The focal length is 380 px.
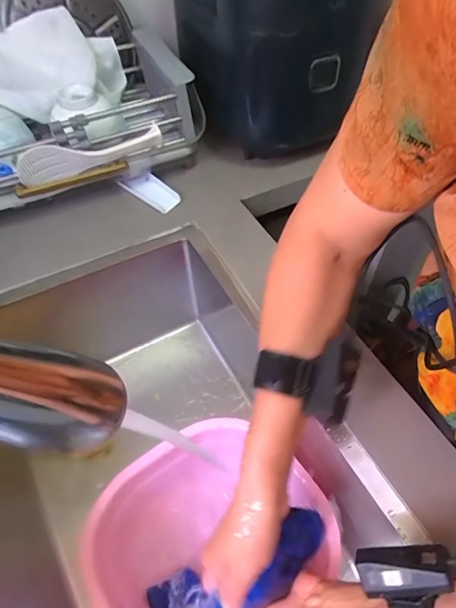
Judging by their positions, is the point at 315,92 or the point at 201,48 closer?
the point at 315,92

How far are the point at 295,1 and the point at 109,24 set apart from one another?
0.353 meters

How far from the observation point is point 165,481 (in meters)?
0.502

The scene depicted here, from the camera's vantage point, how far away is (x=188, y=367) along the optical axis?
67.5 centimetres

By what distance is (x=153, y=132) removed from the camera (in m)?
0.612

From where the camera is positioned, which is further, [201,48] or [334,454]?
[201,48]

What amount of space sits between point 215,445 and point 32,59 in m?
0.645

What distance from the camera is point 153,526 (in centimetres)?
48.3

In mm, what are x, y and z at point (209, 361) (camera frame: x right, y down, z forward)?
(-27, 113, 677)

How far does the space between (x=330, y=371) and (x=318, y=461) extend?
9.27 inches

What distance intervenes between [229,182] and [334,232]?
0.413 meters

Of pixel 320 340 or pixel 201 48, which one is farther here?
pixel 201 48

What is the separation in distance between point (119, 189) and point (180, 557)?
56.3 centimetres

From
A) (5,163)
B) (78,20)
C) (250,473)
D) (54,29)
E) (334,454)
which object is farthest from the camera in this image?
(78,20)

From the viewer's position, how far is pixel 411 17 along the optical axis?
0.199 m

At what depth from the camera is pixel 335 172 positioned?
0.940 feet

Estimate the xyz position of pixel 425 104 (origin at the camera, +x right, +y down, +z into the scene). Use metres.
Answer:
(0.107, -0.102, 0.206)

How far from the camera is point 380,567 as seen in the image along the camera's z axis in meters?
0.259

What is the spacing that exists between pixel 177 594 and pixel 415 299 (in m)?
0.443

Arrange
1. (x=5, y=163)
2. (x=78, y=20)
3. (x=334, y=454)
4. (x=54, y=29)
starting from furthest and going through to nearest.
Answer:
(x=78, y=20), (x=54, y=29), (x=5, y=163), (x=334, y=454)

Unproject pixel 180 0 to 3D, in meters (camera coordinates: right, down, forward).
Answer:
(-0.067, -0.489, 0.725)

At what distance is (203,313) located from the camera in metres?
0.728

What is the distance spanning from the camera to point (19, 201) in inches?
24.25
